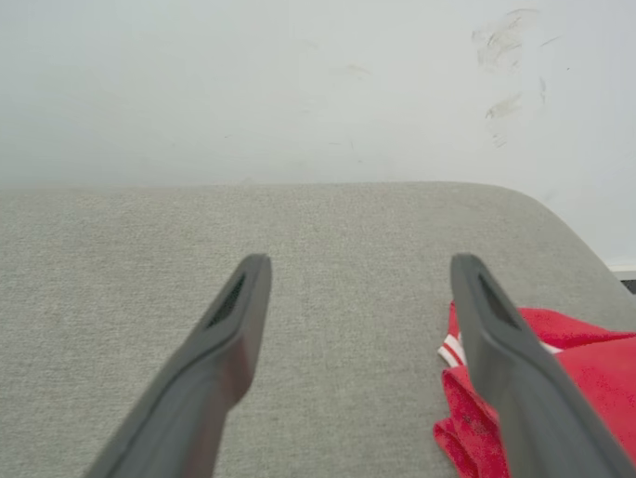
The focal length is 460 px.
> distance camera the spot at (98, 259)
341 mm.
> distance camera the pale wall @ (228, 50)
535 mm.
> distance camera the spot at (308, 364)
263 mm.
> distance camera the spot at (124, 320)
289 mm.
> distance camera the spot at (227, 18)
516 mm.
